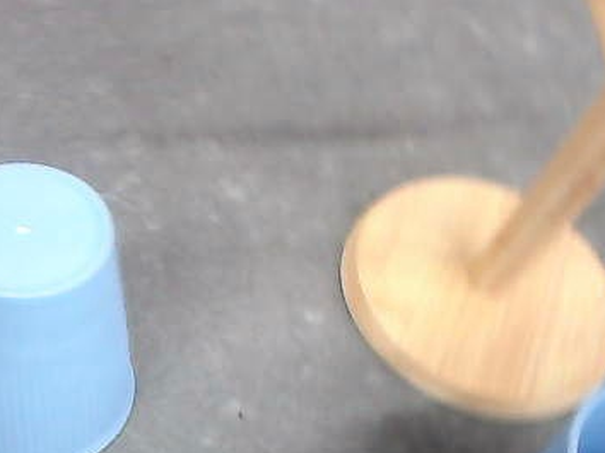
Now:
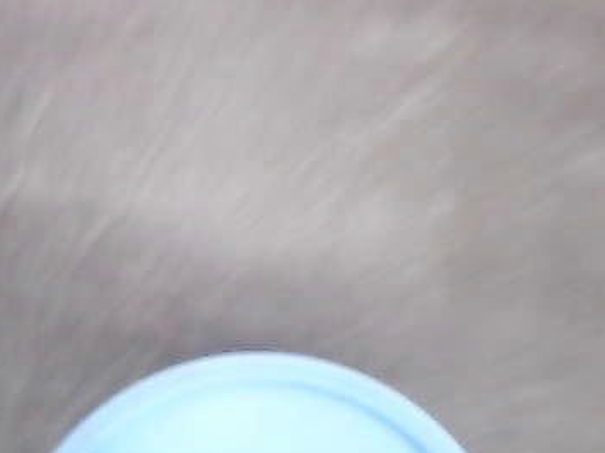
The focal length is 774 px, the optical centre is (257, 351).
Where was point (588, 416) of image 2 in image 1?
[274, 306]
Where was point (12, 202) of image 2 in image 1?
out of view
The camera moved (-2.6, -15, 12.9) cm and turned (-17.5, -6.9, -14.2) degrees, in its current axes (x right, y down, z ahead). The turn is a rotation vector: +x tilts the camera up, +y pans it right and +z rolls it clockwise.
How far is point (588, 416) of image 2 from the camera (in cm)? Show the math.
In image 1: (274, 306)
Lens distortion: small
Without the rotation = (274, 306) rotated by (17.5, 6.9, 14.2) degrees = (414, 75)
Disparity in y = 75 - 416 = -341 px
Pixels from centre = 75 - 351 = -276 px
Depth = (focal length · move down - pixels from centre · move ahead) / disparity = (774 · (-15) - (-276) · 12.9) / (-341) = (-11610 - (-3560.4)) / (-341) = -8049.6 / (-341) = 23.6 cm
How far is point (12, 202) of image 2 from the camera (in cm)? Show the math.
In image 1: out of view, so can't triangulate
Depth ≈ 22.0 cm
